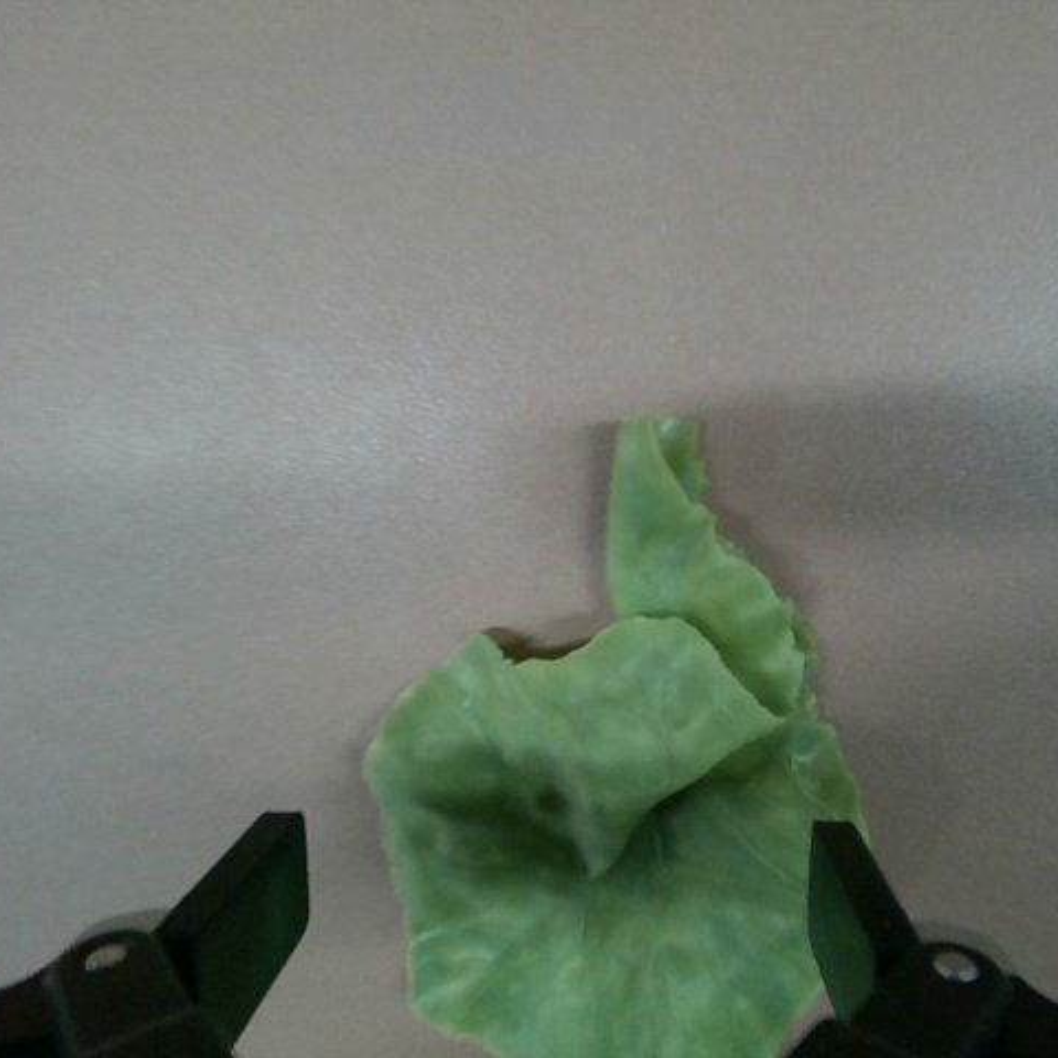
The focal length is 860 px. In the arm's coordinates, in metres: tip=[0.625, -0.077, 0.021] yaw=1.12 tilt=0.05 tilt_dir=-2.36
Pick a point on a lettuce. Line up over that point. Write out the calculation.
Lettuce: at (618, 849)
Spot straight below the gripper: (567, 827)
Error right in the picture ~ 0.010 m
Error up in the picture ~ -0.005 m
Picture right, in the arm's axes = (cos(yaw), sin(yaw)) = (cos(1.12), sin(1.12)) = (0.436, 0.900)
Picture up, in the arm's axes = (-sin(yaw), cos(yaw)) = (-0.900, 0.436)
Move = error right * picture right + error up * picture up = 0.010 * (0.436, 0.900) + (-0.005) * (-0.900, 0.436) = (0.009, 0.007) m
Target = tip + move = (0.625, -0.077) + (0.009, 0.007) = (0.634, -0.070) m
Distance to move = sqrt(0.009**2 + 0.007**2) = 0.011 m
Lined up before moving (within 0.02 m)? 0.011 < 0.02, so yes
